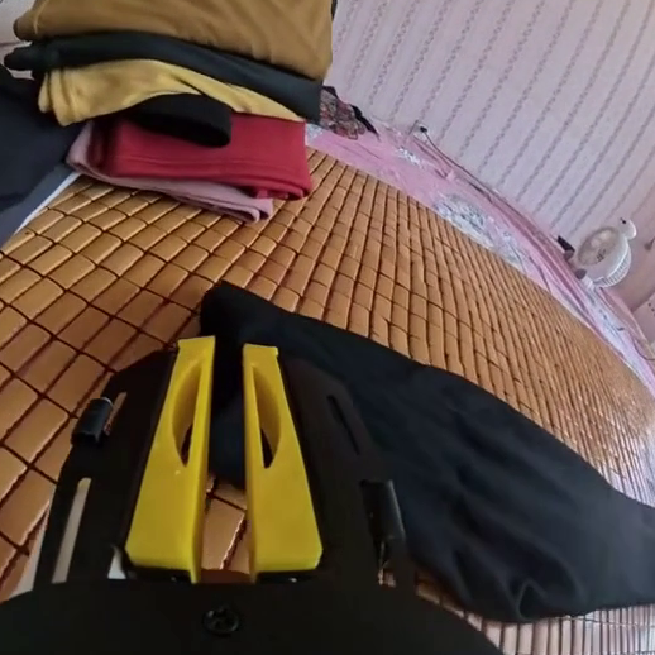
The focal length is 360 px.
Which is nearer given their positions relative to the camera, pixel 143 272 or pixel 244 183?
pixel 143 272

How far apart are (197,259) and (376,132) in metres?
1.452

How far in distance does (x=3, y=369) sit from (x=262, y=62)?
439 millimetres

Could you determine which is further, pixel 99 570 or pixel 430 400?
pixel 430 400

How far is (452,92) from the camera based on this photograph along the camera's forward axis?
1872 mm

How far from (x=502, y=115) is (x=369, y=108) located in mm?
832

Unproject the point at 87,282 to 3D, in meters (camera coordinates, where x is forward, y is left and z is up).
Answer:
(0.283, 0.224, 0.045)

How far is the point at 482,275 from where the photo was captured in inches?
30.99

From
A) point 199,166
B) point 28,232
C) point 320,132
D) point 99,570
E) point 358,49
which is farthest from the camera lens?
point 358,49

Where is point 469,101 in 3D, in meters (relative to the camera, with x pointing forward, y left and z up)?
(1.884, -0.937, 1.340)

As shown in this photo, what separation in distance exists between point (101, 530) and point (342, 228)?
58.1 cm

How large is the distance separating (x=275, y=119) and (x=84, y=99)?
256mm

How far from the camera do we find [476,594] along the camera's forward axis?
24.8 centimetres

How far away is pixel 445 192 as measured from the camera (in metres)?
1.237

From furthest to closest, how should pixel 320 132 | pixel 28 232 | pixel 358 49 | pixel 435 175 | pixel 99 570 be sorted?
pixel 358 49 > pixel 435 175 > pixel 320 132 > pixel 28 232 > pixel 99 570

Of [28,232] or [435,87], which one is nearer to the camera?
[28,232]

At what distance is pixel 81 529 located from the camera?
0.051 m

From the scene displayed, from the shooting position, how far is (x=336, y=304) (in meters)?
0.434

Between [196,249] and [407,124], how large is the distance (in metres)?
2.145

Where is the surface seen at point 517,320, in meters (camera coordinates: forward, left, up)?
(0.716, -0.406, 0.016)

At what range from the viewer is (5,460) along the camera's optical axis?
15.6 cm

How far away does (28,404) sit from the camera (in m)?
0.188

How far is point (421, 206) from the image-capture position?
0.924 meters
